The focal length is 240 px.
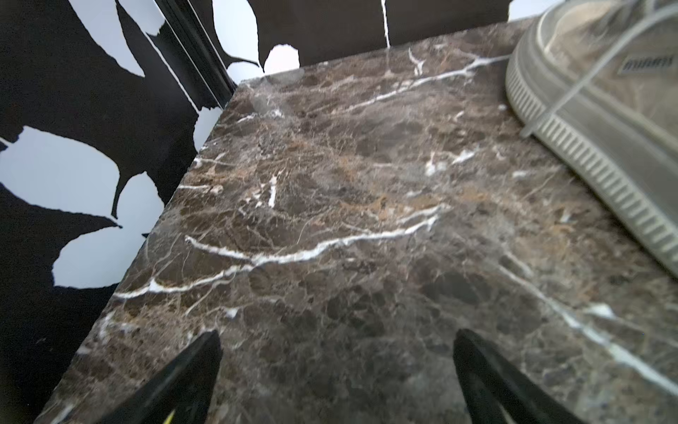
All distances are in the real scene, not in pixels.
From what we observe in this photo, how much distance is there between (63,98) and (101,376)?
24.8cm

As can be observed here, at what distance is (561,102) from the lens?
0.170 meters

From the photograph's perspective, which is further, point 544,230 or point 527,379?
point 544,230

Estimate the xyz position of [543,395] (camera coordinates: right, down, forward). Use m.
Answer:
(0.056, 0.047, 0.063)

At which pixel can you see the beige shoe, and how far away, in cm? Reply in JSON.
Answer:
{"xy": [604, 110], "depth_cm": 15.0}

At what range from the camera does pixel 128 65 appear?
298 mm

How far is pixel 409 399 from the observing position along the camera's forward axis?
0.400ft

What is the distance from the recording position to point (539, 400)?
2.42 inches

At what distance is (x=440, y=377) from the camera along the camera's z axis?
124mm

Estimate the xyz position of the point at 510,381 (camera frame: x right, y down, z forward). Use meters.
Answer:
(0.051, 0.047, 0.068)

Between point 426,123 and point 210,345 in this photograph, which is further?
point 426,123

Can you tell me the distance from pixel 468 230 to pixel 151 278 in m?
0.264

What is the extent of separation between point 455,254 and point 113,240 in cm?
34.7

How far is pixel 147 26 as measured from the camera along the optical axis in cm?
32.5

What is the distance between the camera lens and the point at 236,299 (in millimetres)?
180

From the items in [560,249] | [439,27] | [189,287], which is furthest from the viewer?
[439,27]

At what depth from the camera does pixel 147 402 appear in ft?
0.206

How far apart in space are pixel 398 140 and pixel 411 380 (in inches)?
7.27
